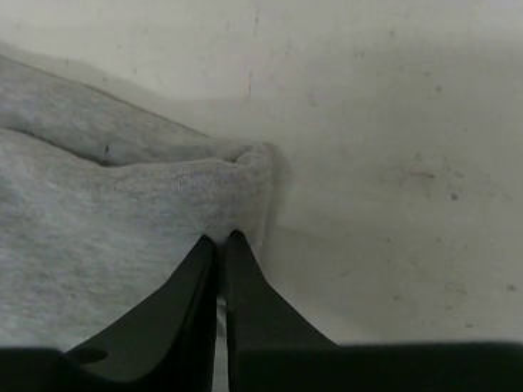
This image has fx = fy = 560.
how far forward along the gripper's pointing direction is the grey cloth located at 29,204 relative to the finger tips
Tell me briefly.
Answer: Close to 1.4 inches.
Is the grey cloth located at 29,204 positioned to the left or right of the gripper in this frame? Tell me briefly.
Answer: For the grey cloth located at 29,204, it's left.
